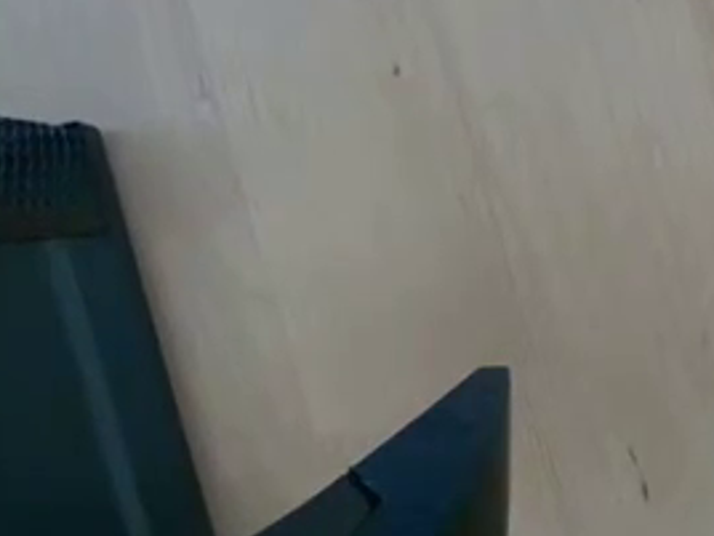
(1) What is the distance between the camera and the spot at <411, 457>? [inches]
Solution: approximately 3.1 in
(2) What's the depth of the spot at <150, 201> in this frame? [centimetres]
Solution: approximately 18.4 cm
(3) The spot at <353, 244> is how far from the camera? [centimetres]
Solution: approximately 17.6 cm
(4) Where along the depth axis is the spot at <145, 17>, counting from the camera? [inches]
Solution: approximately 7.2 in
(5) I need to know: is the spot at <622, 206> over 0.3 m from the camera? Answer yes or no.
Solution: no
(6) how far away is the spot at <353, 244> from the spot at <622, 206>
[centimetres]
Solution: approximately 5.4 cm
